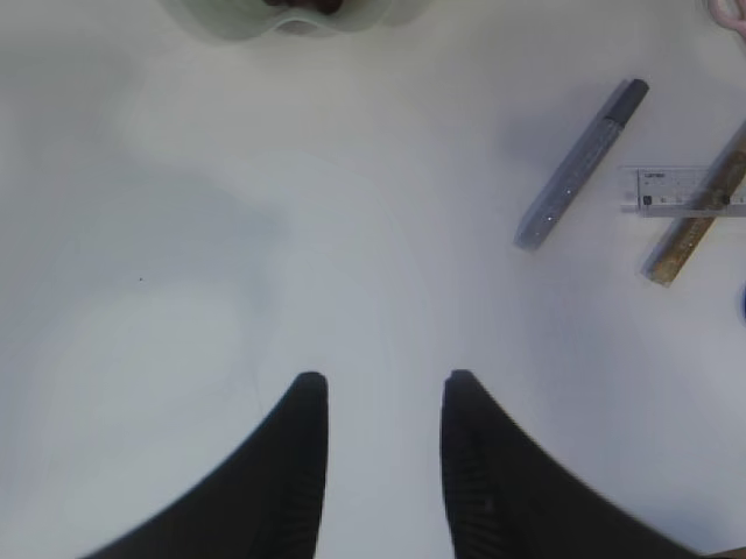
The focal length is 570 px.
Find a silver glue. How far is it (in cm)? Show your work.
Pixel: (579, 163)
Endpoints: (520, 248), (641, 81)
Span in pixels = √((641 - 520)² + (248 - 81)²) = 206 px
True span ≈ 12.9 cm
Depth = focal length × true span / span in pixels = 570 × 12.9 / 206 = 35.7 cm
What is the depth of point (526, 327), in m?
0.35
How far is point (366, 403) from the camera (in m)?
0.34
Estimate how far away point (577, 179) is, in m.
0.35
